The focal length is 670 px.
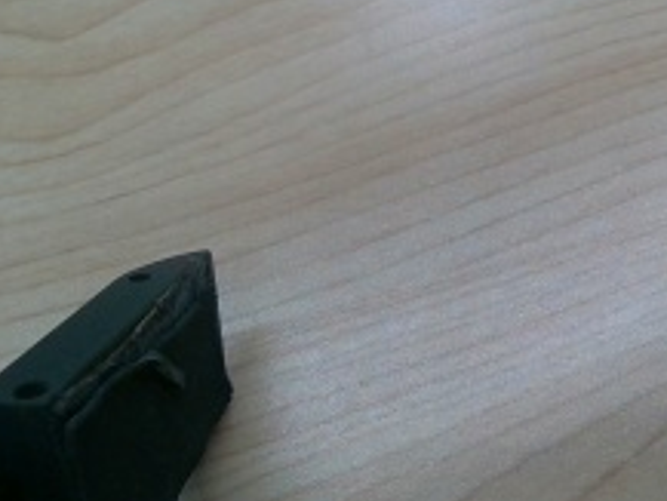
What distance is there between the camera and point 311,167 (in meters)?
0.121

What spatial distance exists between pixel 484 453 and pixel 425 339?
2.0 cm

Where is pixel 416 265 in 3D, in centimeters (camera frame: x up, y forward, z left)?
(-0.3, 10.9, -1.4)

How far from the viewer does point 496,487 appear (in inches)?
3.59

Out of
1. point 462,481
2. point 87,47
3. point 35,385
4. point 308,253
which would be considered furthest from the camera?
point 87,47

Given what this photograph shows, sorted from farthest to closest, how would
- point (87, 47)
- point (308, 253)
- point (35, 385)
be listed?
point (87, 47) > point (308, 253) > point (35, 385)

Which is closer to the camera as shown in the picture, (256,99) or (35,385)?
(35,385)

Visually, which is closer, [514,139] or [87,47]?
[514,139]

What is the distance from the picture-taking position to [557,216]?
0.109m

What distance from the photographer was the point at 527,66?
0.125 meters

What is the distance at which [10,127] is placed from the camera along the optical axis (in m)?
0.135

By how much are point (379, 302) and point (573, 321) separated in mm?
31

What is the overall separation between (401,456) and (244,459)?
2.3 cm

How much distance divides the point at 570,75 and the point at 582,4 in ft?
0.062

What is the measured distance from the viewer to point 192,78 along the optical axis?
0.134m

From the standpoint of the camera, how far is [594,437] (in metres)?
0.092

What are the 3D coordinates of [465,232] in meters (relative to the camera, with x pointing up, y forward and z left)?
(0.003, 0.110, -0.022)

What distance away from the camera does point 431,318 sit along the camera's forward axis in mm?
104

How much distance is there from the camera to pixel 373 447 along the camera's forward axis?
0.097m

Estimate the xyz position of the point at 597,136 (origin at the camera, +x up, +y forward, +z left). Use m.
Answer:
(0.021, 0.115, -0.047)

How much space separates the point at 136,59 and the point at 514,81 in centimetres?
7.3

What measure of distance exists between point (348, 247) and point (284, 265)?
0.036 feet

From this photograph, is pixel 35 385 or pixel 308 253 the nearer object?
pixel 35 385
